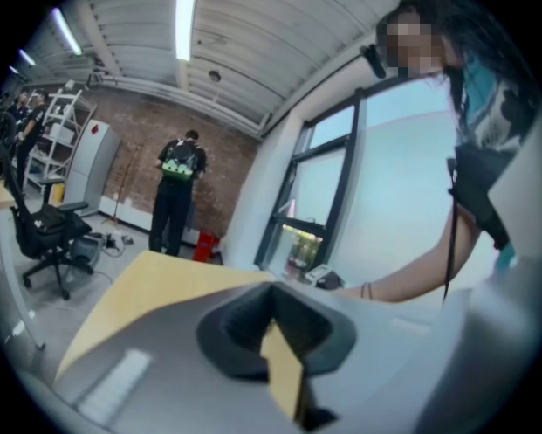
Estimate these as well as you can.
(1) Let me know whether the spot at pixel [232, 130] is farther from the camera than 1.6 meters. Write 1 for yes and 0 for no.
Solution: 1
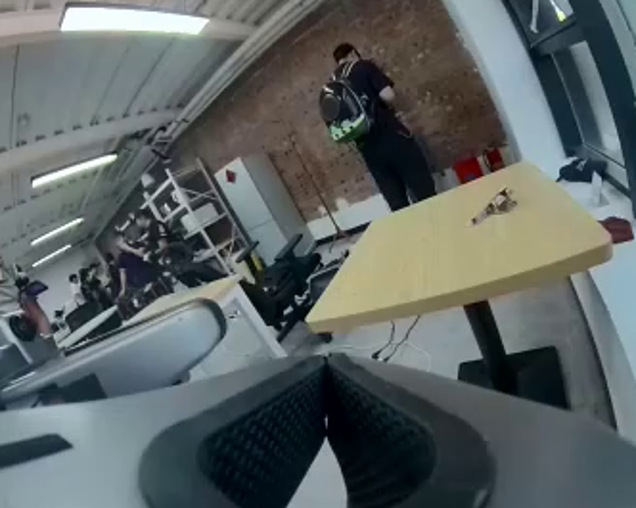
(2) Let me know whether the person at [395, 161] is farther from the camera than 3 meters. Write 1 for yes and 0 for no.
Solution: 0
